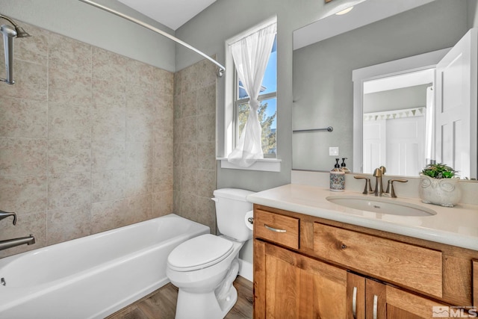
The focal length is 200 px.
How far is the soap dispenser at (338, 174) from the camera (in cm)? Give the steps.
Endpoints: (337, 158), (337, 191)
Actual size ~ 20.1 cm
Size in the image = 191 - 158 = 33 px
Distance from the camera = focal length * actual size / size in the image = 200 * 20.1 / 33 = 121.8 cm
